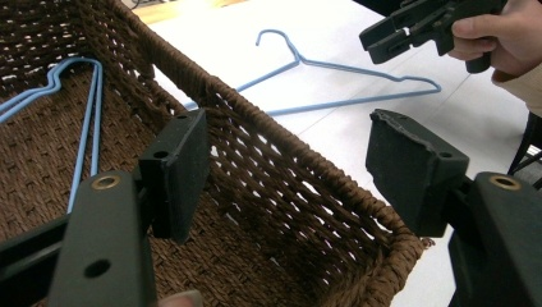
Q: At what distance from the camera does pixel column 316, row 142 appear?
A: Pixel column 316, row 142 sits 315mm from the camera.
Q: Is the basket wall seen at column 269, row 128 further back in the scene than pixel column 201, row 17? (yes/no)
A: no
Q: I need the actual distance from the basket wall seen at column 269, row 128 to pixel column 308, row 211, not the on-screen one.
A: The distance of the basket wall seen at column 269, row 128 from pixel column 308, row 211 is about 53mm.
